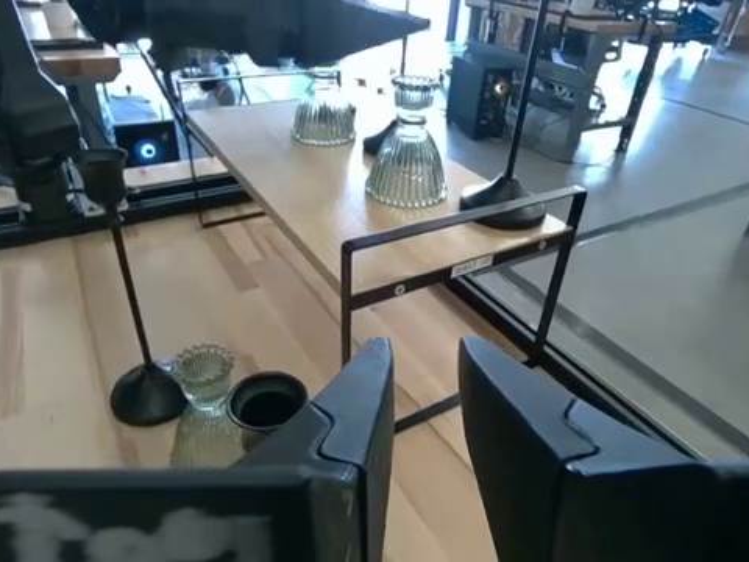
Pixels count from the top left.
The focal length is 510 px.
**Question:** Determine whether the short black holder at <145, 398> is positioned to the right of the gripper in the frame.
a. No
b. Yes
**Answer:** a. No

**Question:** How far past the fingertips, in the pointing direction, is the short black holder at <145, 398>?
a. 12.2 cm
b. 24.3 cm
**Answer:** b. 24.3 cm

